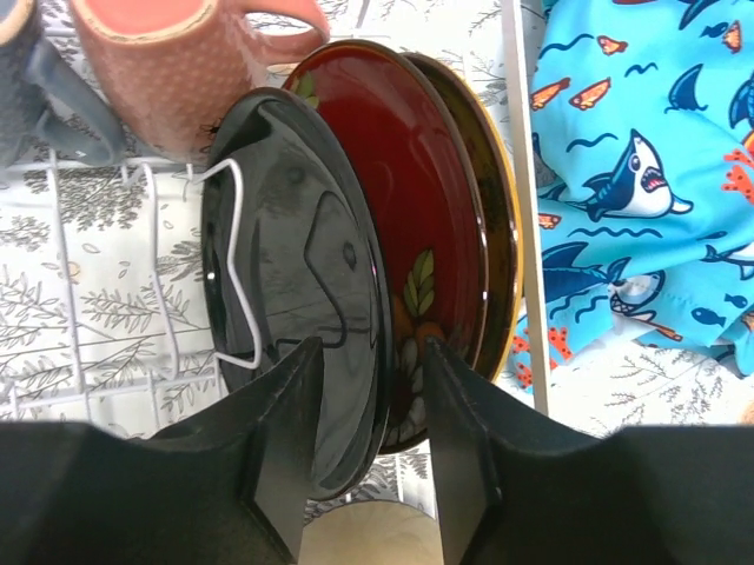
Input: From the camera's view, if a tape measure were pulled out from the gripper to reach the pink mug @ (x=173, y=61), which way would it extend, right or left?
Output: Left.
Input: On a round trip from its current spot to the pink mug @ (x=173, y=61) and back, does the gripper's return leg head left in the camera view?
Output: No.
